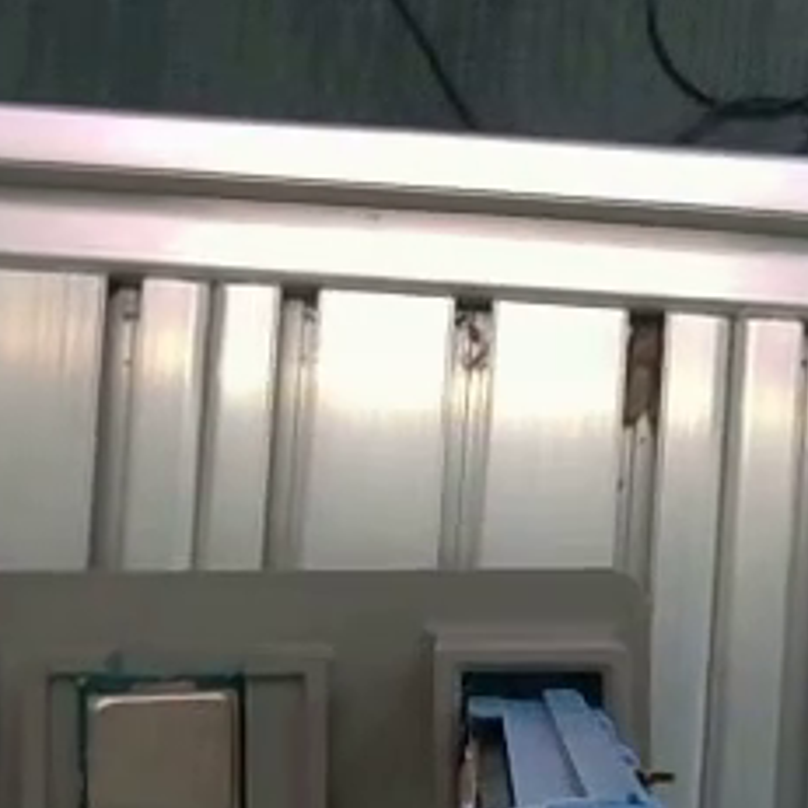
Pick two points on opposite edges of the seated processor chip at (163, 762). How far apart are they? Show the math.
Actual span ≈ 3.2 cm
Endpoints: (85, 762), (239, 762)
Apparent span = 239 - 85 = 154 px
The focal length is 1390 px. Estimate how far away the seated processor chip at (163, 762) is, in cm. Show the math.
Distance = focal length * actual span / apparent span = 1390 * 3.2 / 154 = 28.9 cm
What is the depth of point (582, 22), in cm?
116.9
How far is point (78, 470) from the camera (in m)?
0.317
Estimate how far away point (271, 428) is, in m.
0.318
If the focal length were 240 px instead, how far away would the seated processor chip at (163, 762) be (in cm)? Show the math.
Distance = focal length * actual span / apparent span = 240 * 3.2 / 154 = 5.0 cm
